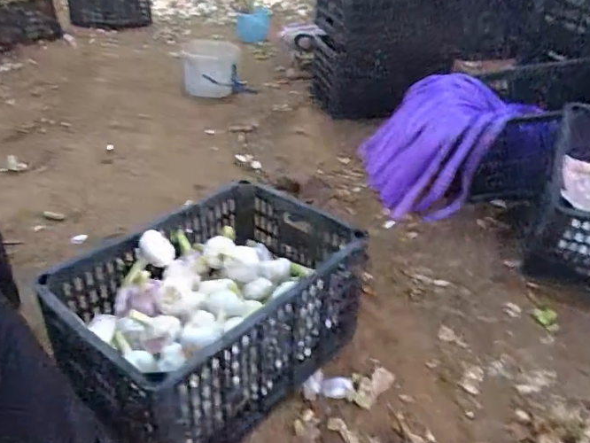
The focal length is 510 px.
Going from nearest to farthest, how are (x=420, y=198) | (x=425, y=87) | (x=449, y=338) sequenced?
(x=449, y=338) → (x=420, y=198) → (x=425, y=87)

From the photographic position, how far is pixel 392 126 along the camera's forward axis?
55.64 inches

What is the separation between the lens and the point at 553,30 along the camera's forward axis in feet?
5.48

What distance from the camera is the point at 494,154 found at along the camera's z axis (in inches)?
49.02

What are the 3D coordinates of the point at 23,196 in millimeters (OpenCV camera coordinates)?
(-750, -70, 1361)

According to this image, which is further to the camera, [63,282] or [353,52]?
[353,52]

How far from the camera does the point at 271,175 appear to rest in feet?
4.88

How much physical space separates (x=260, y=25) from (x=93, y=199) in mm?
1758

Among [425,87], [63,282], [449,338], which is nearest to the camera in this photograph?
[63,282]

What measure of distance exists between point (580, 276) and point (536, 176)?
273mm

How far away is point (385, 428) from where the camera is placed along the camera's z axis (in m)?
0.79

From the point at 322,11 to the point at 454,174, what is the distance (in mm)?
867

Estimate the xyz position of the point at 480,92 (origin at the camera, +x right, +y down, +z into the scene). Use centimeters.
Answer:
(46.3, -32.2, 128.4)

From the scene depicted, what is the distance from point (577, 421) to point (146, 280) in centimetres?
67.5

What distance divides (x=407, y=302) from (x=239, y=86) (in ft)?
4.58

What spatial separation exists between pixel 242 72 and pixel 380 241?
1.94 metres

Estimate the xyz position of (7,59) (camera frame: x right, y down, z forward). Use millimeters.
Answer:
(-1446, -814, 2471)

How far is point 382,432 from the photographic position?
783 millimetres

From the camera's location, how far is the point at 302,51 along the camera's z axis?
235.7 centimetres

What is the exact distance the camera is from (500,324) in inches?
38.35

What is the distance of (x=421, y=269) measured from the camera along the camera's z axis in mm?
1116

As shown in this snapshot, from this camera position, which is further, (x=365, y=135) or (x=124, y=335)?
(x=365, y=135)

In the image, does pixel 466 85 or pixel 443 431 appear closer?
pixel 443 431
